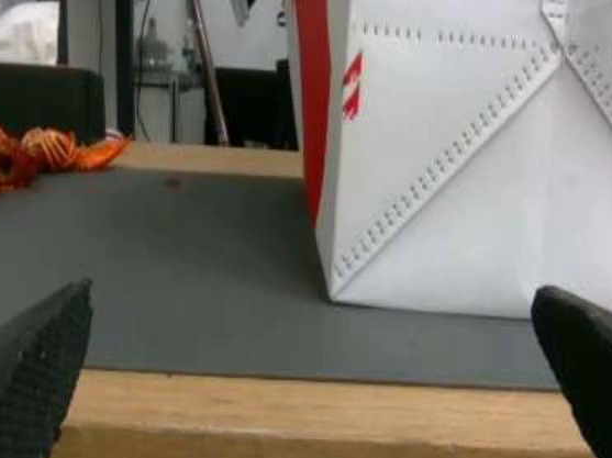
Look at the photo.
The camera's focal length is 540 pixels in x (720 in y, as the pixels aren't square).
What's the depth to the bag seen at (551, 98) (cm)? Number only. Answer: 24.6
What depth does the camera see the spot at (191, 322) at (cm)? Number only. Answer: 22.5
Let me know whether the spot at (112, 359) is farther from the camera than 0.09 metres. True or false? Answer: true
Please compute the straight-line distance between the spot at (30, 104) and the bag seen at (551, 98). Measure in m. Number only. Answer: 0.659
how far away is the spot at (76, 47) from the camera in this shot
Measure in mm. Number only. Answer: 987
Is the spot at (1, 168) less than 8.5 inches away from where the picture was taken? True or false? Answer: false
